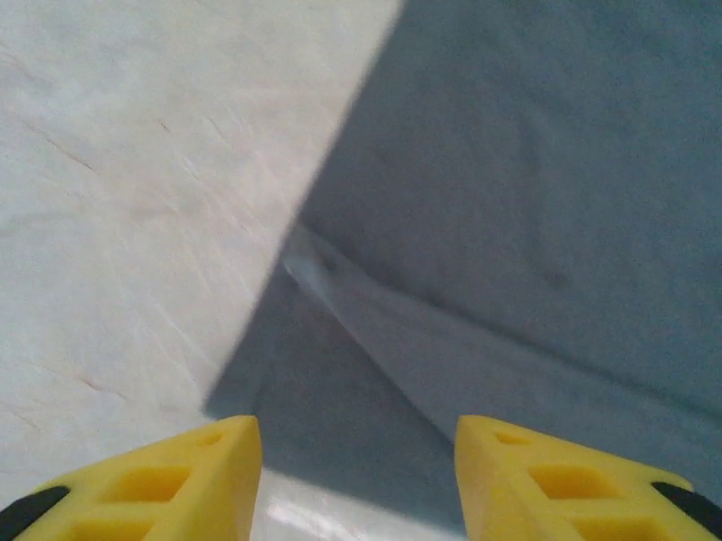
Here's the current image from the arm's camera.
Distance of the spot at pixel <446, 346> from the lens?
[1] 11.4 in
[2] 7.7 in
2
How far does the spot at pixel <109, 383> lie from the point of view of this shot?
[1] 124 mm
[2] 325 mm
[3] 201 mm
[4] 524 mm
3
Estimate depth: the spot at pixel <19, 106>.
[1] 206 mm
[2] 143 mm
1
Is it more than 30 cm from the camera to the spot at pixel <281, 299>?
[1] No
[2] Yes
1
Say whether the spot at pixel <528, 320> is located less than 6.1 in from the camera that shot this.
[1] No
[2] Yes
1
